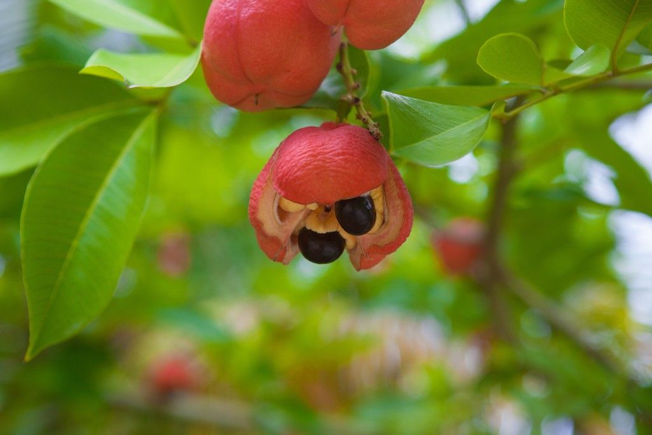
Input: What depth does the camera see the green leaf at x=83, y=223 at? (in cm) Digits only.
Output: 46.7
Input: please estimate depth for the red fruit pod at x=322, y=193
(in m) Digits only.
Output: 0.406
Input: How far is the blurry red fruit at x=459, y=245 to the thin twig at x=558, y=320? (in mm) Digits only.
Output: 117
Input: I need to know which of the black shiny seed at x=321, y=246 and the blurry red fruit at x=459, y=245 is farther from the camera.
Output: blurry red fruit
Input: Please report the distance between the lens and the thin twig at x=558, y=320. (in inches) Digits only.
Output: 31.3
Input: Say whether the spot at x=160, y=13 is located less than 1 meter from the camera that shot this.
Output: yep
